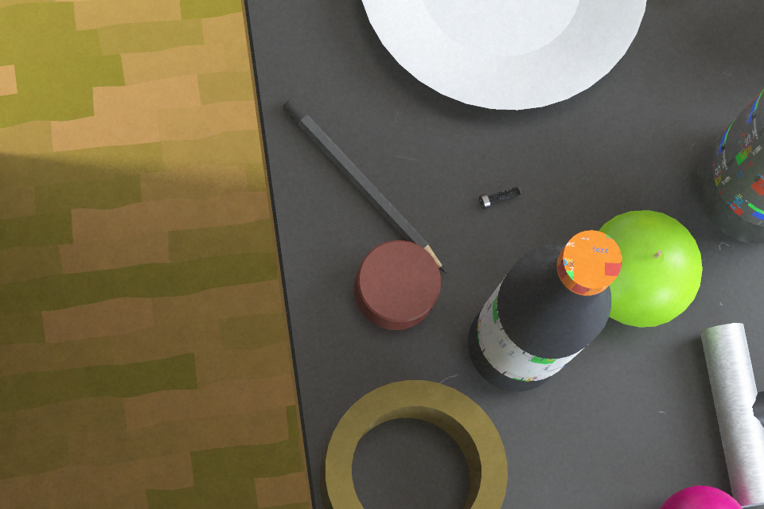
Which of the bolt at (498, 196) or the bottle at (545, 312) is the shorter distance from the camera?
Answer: the bottle
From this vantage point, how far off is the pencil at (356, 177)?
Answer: 118.1 centimeters
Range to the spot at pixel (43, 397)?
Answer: 192.1 centimeters
